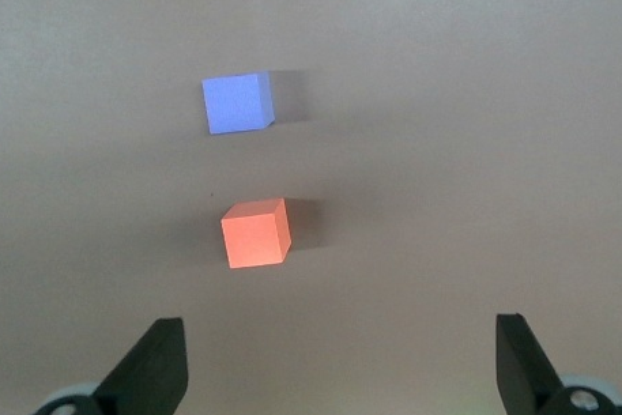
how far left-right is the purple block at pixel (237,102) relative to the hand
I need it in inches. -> Left 5.3 inches
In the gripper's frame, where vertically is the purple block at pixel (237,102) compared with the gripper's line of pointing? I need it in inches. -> Up 1.8 inches
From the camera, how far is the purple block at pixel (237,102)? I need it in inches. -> ~22.2 inches
